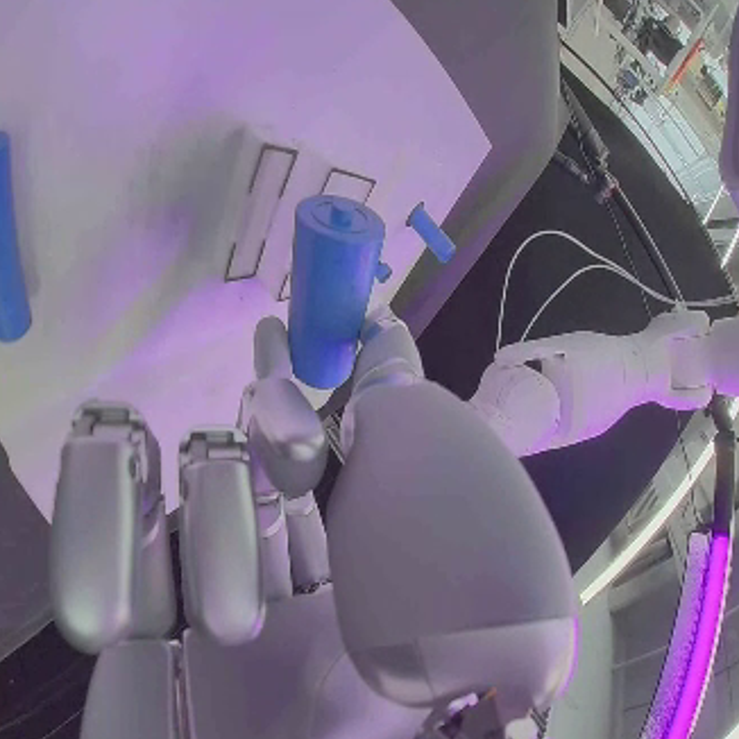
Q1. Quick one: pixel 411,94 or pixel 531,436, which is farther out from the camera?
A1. Pixel 531,436.

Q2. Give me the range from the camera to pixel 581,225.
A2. About 0.593 metres.

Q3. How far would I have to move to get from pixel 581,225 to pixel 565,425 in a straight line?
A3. About 0.491 metres.

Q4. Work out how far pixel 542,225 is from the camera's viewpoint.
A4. About 0.645 metres.

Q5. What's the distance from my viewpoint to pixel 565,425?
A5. About 0.321 metres.

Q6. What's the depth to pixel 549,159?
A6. About 0.599 metres.

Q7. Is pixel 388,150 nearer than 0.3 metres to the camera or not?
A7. Yes.

